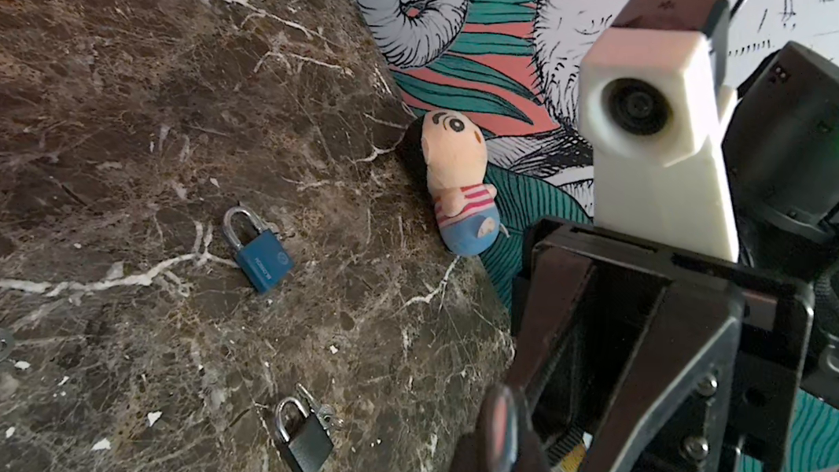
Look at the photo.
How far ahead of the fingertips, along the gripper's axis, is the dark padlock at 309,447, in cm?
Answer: 18.4 centimeters.
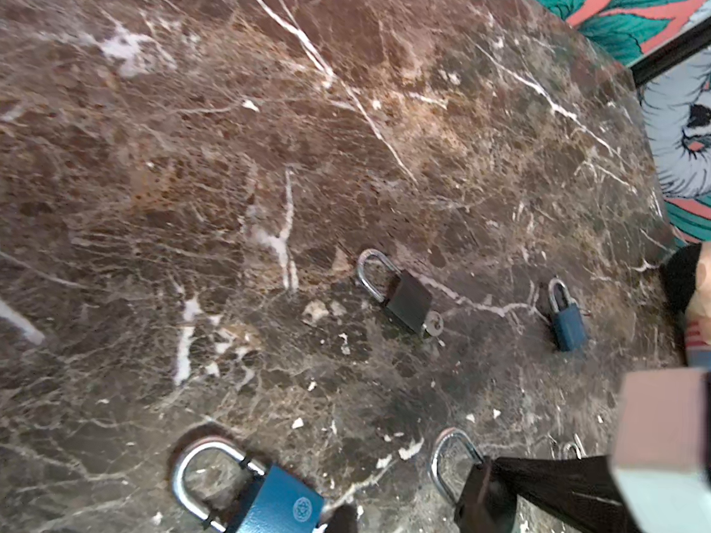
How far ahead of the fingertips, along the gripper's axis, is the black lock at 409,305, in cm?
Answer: 18.4 centimeters.
